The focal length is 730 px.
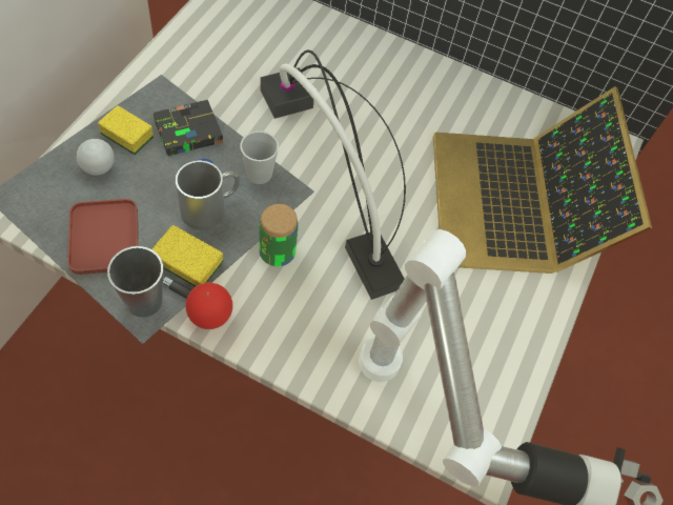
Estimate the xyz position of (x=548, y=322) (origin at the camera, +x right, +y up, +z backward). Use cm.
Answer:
(37.0, -12.2, -128.9)

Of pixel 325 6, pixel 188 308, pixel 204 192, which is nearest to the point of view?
pixel 188 308

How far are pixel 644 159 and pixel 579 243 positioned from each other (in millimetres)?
1537

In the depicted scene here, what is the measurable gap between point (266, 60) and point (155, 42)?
0.787 feet

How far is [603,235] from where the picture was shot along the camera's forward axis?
1.270m

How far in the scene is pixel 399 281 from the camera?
1.267 meters

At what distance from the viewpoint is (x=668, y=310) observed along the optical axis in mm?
2335

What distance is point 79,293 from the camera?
216.7 centimetres

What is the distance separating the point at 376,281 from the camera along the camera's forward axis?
126.2 cm

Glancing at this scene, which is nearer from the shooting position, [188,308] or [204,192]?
[188,308]

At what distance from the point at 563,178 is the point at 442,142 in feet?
0.791

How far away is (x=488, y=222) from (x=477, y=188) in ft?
0.255

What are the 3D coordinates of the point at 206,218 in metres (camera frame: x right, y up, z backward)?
(-0.229, 0.060, -1.285)

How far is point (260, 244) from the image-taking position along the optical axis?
1.262 metres

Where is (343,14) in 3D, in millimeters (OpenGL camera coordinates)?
(15, 534, -1641)

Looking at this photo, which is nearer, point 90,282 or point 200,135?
point 90,282

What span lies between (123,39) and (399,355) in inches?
48.60

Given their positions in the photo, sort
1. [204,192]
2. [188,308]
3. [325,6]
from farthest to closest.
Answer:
[325,6], [204,192], [188,308]

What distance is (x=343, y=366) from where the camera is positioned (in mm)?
1209

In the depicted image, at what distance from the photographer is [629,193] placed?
125.5cm

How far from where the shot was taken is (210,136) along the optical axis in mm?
1397

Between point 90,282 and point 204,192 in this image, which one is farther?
point 204,192

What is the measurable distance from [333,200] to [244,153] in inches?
7.42
